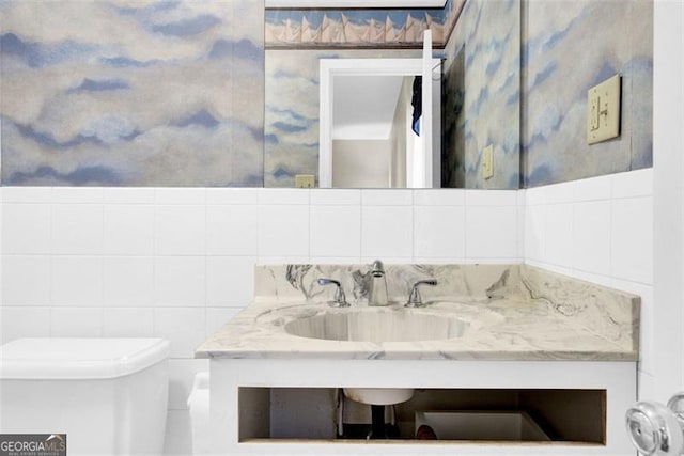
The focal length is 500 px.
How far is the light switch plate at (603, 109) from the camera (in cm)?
101.8
